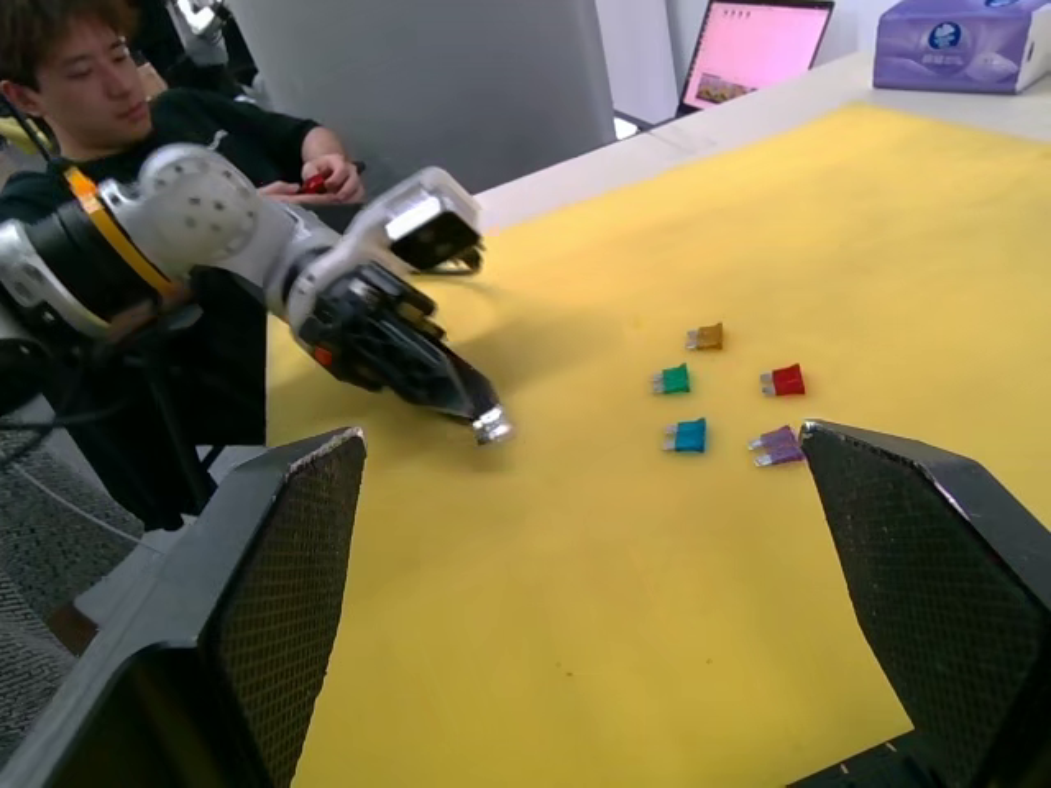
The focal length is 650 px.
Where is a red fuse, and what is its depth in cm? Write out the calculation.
Pixel: (785, 381)
Endpoints: (762, 387), (804, 378)
Apparent size = √((804 − 762)² + (387 − 378)²) = 43 px
True size ≈ 1.8 cm
Distance from the camera = focal length × true size / apparent size = 650 × 1.8 / 43 = 27.2 cm
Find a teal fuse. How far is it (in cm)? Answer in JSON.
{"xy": [674, 381], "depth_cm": 30.5}
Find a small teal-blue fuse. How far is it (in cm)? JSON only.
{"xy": [687, 439], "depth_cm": 27.5}
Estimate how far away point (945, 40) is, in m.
0.525
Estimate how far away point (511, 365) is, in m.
0.352
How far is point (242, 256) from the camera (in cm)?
34.9
